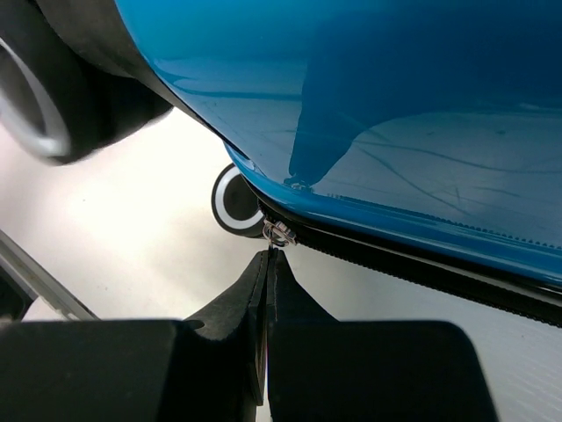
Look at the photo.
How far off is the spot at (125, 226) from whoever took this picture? 35.2 cm
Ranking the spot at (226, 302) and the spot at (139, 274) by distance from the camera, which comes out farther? The spot at (139, 274)
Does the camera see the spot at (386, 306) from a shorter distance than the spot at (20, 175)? Yes
